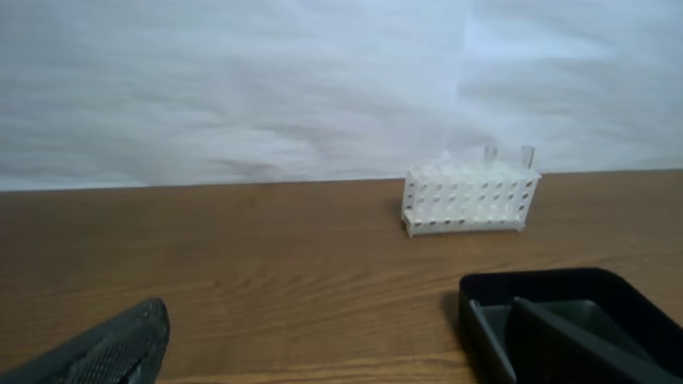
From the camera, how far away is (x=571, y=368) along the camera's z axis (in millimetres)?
70

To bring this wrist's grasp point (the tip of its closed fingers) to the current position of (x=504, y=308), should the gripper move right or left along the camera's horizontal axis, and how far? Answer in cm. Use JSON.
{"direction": "right", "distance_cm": 18.5}

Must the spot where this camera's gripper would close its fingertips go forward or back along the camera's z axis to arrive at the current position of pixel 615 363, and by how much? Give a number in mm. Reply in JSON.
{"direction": "back", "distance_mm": 32}

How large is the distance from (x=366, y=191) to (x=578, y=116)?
0.434 meters

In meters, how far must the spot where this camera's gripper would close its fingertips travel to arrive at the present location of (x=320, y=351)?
0.263

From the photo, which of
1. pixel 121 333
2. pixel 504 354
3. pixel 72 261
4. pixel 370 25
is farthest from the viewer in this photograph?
pixel 370 25

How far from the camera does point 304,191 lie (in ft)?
2.038

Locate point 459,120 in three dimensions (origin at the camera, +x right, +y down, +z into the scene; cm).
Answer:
(22.7, -13.4, 63.1)

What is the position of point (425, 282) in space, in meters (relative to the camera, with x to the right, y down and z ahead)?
(0.109, 0.109, 0.421)

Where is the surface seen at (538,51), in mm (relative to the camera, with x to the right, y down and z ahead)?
(346, -241, 584)

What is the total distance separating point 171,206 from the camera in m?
0.567

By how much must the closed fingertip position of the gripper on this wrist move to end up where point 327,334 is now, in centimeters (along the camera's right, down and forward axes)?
(-0.9, 10.8, 25.3)

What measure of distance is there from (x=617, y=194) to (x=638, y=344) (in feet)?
1.276

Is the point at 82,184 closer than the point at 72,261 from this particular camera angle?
No

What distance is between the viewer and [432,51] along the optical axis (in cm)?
56.7

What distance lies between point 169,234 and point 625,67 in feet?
2.696

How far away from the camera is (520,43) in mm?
574

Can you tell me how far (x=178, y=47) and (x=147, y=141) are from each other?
0.558 ft

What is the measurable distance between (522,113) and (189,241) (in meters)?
0.612

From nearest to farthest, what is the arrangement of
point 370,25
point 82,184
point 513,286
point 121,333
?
point 121,333 < point 513,286 < point 370,25 < point 82,184

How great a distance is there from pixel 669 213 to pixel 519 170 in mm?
312

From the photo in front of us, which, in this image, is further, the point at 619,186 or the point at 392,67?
the point at 619,186

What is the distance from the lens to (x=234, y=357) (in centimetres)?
32.4

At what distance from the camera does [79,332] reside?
1.135ft

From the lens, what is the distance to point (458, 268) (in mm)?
445

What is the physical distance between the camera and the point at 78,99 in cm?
54.6

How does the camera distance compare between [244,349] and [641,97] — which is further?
[641,97]
